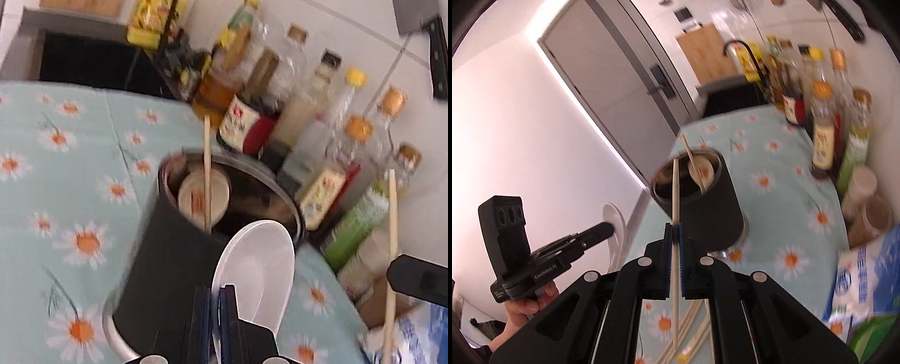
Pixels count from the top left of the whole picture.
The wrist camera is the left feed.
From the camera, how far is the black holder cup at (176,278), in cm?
~20.9cm
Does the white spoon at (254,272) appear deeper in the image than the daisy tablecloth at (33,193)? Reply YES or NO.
NO
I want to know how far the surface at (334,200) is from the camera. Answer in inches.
~19.1in
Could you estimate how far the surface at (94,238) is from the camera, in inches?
~14.2in
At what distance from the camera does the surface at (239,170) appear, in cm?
~27.4cm
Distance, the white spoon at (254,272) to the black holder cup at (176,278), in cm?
~7.8cm
